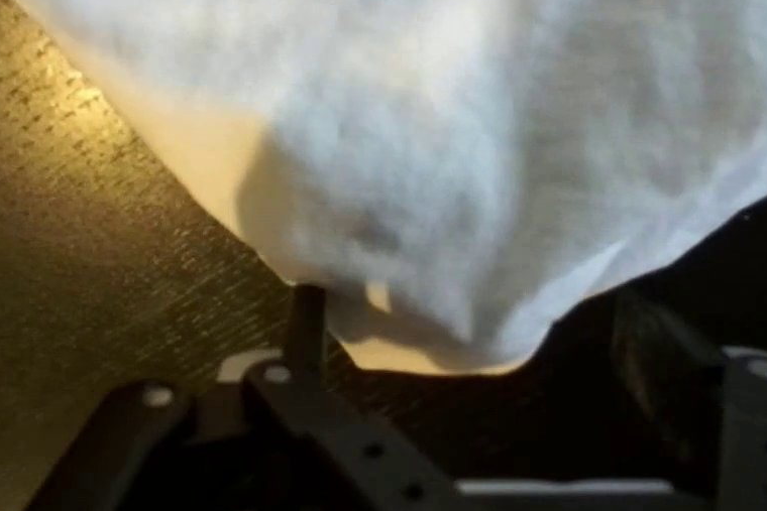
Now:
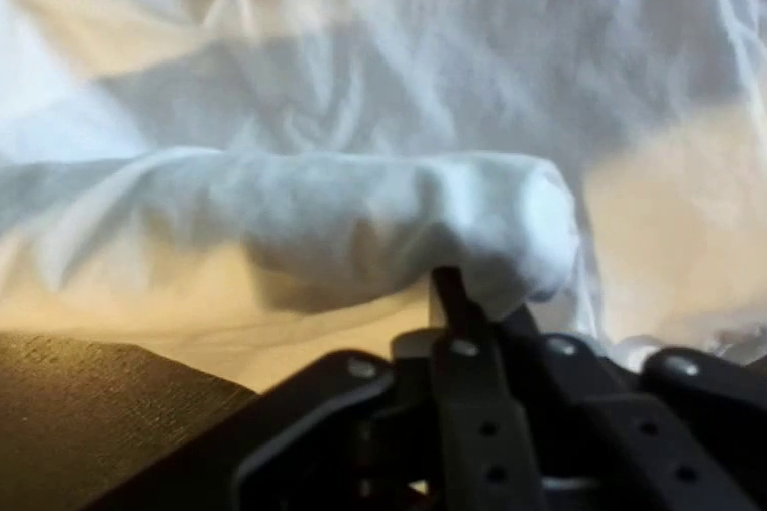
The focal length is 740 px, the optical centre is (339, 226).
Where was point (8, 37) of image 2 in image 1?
out of view
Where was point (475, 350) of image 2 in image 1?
on the gripper
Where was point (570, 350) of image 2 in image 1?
on the gripper
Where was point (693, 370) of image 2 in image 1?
on the gripper
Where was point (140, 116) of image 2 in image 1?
out of view
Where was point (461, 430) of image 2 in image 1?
on the gripper
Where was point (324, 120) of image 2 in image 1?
out of view
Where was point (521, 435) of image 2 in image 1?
on the gripper
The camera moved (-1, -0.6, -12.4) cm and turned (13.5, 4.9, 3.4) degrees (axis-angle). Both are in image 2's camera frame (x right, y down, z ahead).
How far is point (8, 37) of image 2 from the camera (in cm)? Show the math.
In image 1: out of view, so can't triangulate
Estimated depth ~ 23.9 cm
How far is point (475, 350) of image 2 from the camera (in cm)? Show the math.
In image 1: it moves with the camera, so can't triangulate
Estimated depth ~ 12.8 cm
